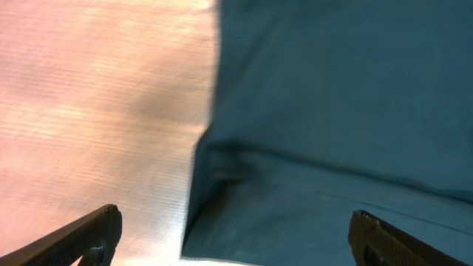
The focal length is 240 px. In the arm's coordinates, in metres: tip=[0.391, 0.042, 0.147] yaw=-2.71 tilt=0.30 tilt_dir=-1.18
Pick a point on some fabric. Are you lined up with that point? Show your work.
Fabric: pixel (337, 137)
Where the gripper would land: (234, 143)
Gap right in the picture ≈ 0.104 m
Gap up in the picture ≈ 0.008 m
Picture right, in the arm's axes = (cos(yaw), sin(yaw)) = (cos(-2.71), sin(-2.71)) = (-0.908, -0.418)
Picture up, in the arm's axes = (-sin(yaw), cos(yaw)) = (0.418, -0.908)
Move = gap right × picture right + gap up × picture up = 0.104 × (-0.908, -0.418) + 0.008 × (0.418, -0.908) = (-0.091, -0.051) m
New position = tip + move = (0.391, 0.042) + (-0.091, -0.051) = (0.300, -0.009) m
Distance to move = √((-0.091)² + (-0.051)²) = 0.104 m
Lined up (within 0.02 m)? 0.104 ≥ 0.02, so no
